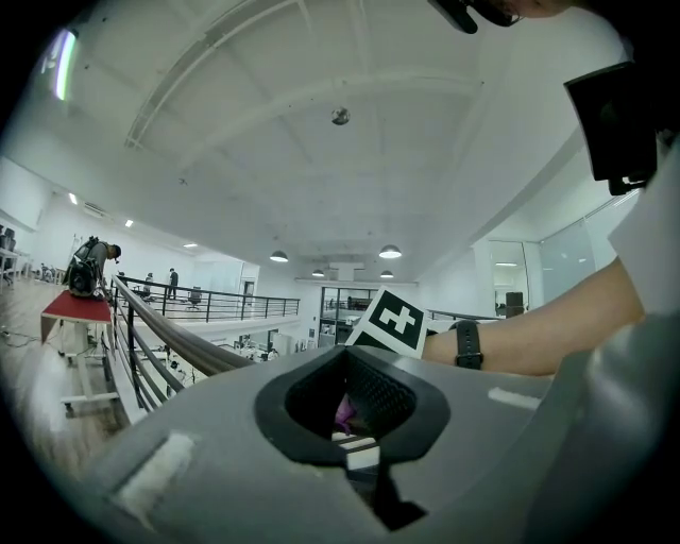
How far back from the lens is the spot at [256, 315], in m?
5.582 m
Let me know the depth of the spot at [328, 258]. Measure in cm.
747.5 cm
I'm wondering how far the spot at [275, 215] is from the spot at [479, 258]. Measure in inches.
196.2 in
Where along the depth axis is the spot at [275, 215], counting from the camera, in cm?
438.0 cm
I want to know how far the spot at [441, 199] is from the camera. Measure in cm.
307.7 cm
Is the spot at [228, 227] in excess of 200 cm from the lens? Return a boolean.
True
